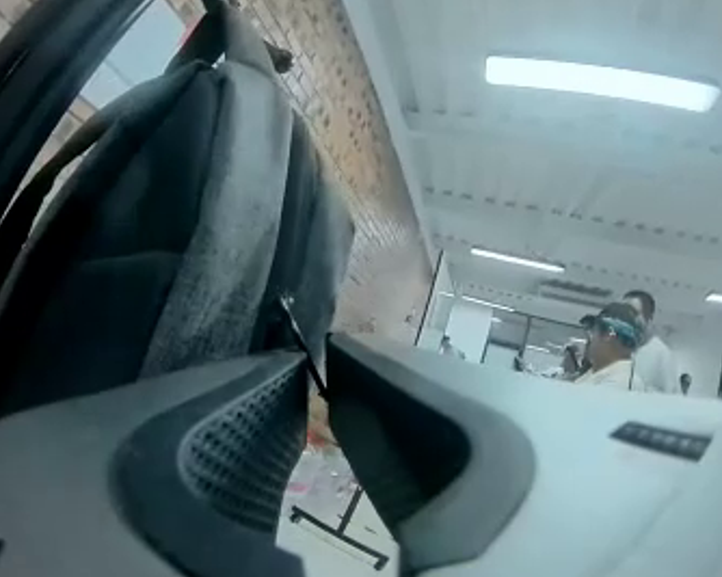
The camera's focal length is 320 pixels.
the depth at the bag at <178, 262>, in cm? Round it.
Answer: 9 centimeters
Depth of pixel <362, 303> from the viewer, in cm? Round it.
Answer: 269 centimeters
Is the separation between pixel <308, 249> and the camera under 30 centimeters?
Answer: yes
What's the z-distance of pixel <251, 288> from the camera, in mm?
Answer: 112 millimeters
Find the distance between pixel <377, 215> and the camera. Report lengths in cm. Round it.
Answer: 237 centimeters
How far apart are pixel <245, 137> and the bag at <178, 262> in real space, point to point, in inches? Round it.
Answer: 2 inches
